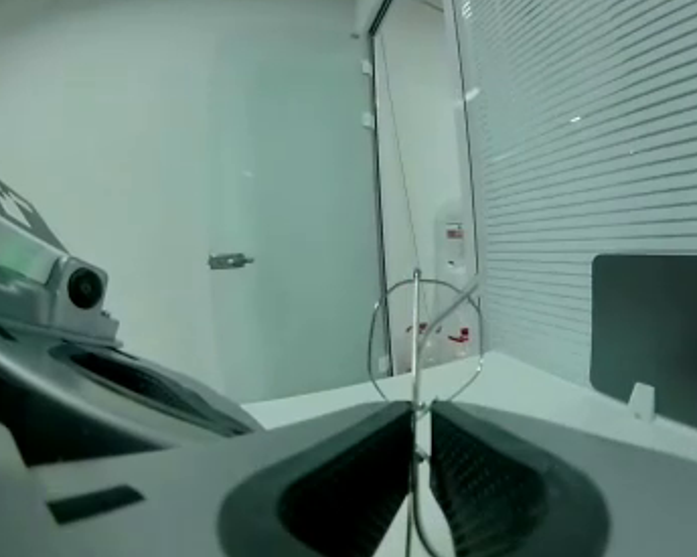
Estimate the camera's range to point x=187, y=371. Somewhere near 1.450 metres.
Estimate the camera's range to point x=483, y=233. Somewhere near 0.688 metres.
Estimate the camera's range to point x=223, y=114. Somewhere near 1.414 metres.
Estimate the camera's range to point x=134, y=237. Somewhere near 1.387 metres.
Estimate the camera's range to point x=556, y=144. Somewhere near 0.437 metres.
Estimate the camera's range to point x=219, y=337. Somewhere near 1.468 metres.
